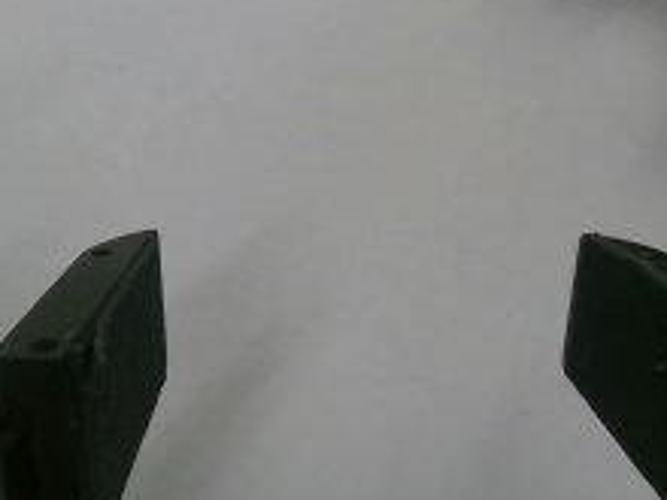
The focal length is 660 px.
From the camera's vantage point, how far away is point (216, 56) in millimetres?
209

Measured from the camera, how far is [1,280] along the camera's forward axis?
149 mm

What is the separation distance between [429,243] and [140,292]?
0.405ft

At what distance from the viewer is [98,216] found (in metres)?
0.166

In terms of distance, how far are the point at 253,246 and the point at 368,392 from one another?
1.95 inches

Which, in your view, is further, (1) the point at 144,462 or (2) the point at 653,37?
(2) the point at 653,37

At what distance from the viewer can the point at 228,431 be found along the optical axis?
0.496 ft

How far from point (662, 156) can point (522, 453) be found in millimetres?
149

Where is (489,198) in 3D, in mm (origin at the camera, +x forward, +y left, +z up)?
(220, -51, 17)

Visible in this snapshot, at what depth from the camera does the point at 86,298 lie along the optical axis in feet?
0.262

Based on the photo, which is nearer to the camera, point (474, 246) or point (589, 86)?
point (474, 246)

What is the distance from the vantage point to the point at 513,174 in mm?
230

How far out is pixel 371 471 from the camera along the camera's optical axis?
0.521ft

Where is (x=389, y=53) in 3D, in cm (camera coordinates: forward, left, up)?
(23.9, -2.0, 7.0)

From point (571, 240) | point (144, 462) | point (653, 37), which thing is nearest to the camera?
point (144, 462)

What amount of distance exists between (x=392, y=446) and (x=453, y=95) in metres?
0.132

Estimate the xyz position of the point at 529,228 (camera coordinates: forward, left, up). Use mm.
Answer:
(220, -64, 7)

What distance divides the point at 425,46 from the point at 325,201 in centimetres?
8.9

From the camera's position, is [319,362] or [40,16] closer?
[319,362]

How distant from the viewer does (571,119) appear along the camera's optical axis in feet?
0.842

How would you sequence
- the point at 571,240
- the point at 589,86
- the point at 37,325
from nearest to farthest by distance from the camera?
the point at 37,325 < the point at 571,240 < the point at 589,86

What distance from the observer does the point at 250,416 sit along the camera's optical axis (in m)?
0.155

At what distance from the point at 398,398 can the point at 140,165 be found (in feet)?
0.306
